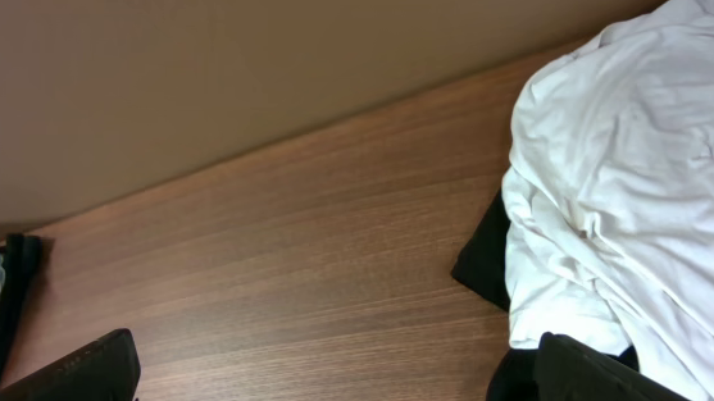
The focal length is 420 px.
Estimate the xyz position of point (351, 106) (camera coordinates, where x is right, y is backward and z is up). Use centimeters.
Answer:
(-0.6, -45.7, 10.3)

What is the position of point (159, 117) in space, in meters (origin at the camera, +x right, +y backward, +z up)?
(-0.208, -0.431, 0.088)

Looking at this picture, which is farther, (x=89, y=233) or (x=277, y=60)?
(x=89, y=233)

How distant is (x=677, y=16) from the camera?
35.6 centimetres

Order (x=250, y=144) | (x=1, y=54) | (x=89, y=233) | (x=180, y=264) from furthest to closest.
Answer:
1. (x=89, y=233)
2. (x=250, y=144)
3. (x=180, y=264)
4. (x=1, y=54)

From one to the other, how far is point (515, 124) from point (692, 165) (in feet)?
0.425

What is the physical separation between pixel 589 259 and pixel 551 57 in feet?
0.739

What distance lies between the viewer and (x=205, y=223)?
1.563 feet

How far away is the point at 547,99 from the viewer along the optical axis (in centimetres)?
37.2

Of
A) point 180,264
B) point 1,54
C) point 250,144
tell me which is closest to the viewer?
point 1,54

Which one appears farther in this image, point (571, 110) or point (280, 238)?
point (280, 238)

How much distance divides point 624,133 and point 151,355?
0.481m

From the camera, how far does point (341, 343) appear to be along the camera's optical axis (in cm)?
35.4

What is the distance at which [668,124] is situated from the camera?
0.324m

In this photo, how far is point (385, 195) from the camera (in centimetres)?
40.5

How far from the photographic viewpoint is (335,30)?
365mm

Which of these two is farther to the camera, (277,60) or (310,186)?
(310,186)

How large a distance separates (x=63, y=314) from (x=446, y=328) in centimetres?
46.5

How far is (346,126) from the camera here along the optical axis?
46.3 centimetres

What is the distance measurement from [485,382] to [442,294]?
7.2 centimetres

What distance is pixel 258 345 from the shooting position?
15.05 inches

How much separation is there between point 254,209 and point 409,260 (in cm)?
18.9

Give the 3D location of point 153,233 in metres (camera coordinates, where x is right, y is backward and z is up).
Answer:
(-0.250, -0.502, -0.041)
